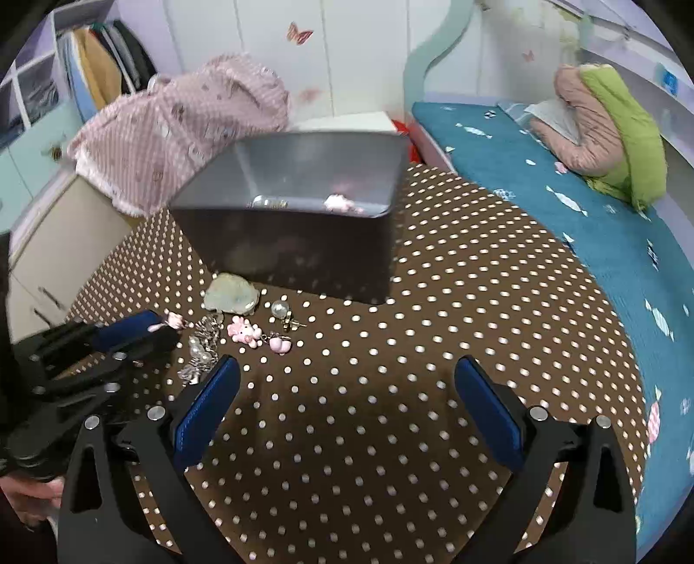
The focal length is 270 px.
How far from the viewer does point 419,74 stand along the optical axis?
1003 mm

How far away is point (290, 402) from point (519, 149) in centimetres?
117.7

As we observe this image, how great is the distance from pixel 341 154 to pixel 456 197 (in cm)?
11.1

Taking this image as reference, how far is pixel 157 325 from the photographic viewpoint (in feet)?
0.519

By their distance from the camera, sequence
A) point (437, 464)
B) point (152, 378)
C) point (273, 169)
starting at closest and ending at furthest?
point (437, 464) → point (152, 378) → point (273, 169)

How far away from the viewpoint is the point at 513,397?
0.072 meters

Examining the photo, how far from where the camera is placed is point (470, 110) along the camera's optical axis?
105.6 centimetres

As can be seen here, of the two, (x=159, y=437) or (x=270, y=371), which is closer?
(x=159, y=437)

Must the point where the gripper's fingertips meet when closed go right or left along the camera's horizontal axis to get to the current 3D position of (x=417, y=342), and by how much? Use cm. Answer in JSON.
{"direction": "right", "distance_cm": 3.8}

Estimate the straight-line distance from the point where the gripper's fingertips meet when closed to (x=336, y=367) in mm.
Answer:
17

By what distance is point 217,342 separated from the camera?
0.513 feet

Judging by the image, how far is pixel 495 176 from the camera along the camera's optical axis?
0.707m

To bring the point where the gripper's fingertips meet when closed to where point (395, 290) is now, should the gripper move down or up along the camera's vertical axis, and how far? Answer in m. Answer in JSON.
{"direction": "up", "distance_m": 0.032}

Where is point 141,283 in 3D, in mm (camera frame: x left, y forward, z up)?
(195, 199, -1)

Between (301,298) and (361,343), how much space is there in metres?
0.050

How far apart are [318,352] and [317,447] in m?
0.054

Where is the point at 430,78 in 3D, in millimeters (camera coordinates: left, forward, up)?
(-428, 1021, 1037)

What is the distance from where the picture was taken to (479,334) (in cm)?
14.3

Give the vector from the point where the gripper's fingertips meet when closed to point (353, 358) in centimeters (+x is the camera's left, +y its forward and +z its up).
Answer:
(-0.2, 1.5, -0.6)

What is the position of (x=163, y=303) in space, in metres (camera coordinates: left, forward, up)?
(0.149, 0.180, -0.017)

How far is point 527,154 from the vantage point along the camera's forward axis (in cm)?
80.3

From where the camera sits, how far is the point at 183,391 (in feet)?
0.252

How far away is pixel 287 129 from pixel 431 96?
2.518 feet

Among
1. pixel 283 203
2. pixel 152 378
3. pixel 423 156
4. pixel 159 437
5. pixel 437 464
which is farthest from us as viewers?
pixel 423 156

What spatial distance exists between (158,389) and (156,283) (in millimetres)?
102

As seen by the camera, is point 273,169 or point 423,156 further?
point 423,156

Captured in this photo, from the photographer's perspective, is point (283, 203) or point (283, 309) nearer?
point (283, 309)
